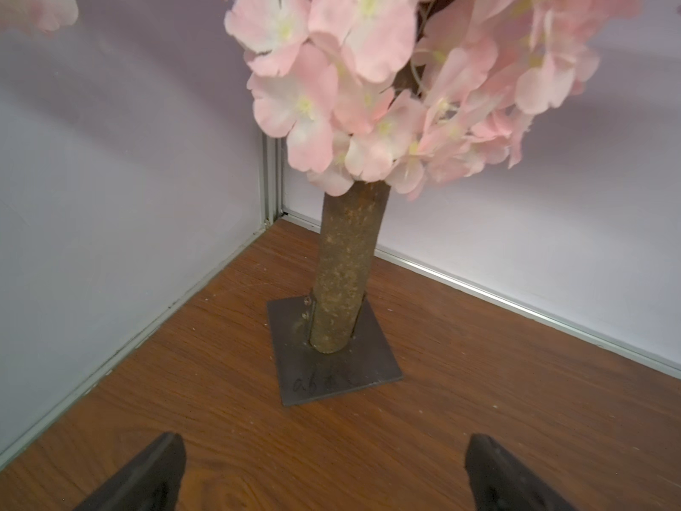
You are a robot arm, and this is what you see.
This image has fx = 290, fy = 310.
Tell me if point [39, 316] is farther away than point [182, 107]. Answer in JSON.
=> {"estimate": false}
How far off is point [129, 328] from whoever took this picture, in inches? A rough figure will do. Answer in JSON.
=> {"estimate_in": 14}
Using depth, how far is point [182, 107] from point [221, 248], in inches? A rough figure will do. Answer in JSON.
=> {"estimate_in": 8}
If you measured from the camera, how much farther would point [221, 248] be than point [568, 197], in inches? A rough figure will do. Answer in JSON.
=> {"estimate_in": 4}
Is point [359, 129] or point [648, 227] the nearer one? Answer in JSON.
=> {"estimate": "point [359, 129]"}
